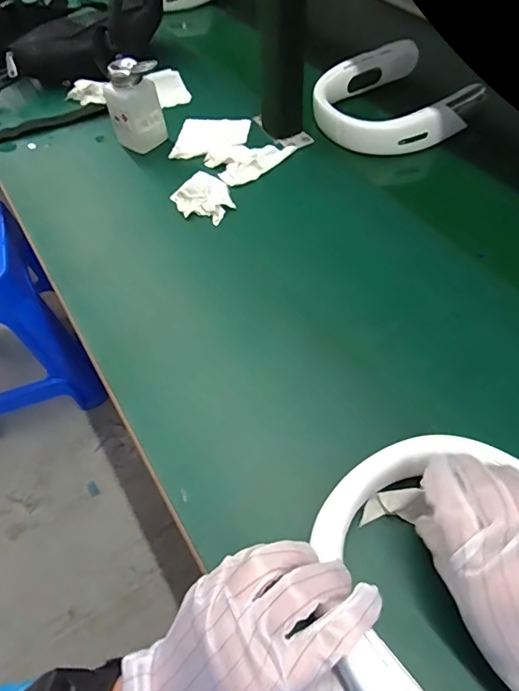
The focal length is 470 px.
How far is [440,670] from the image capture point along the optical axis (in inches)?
11.91

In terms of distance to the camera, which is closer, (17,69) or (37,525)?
(17,69)

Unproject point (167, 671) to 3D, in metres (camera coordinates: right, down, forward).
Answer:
(-0.055, 0.194, 0.277)

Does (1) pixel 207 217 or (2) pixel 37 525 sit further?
(2) pixel 37 525

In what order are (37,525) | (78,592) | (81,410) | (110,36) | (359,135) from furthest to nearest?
(81,410) > (37,525) > (78,592) > (110,36) > (359,135)

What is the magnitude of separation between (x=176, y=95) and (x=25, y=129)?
9.14 inches

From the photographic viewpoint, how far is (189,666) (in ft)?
0.863

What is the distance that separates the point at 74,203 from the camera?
1.983ft

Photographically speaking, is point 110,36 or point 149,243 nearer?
point 149,243

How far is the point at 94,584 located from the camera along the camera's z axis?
101.0 centimetres

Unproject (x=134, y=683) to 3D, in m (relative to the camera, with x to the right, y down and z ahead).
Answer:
(-0.075, 0.202, 0.279)

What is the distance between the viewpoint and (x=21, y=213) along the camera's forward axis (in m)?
0.597

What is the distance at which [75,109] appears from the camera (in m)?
0.724

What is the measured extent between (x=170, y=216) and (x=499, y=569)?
480 mm

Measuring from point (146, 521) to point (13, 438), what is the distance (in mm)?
421

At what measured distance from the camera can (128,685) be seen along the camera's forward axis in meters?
0.279

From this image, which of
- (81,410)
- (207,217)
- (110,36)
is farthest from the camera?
(81,410)

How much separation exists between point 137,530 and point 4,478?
39.2 centimetres

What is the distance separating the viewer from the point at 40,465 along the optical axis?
1.211 metres

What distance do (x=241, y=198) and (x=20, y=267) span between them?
1.964ft

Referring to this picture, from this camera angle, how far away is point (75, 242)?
1.872 ft

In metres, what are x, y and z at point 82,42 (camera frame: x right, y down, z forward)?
(-0.269, -0.461, 0.709)

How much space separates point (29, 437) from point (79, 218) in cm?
82.8
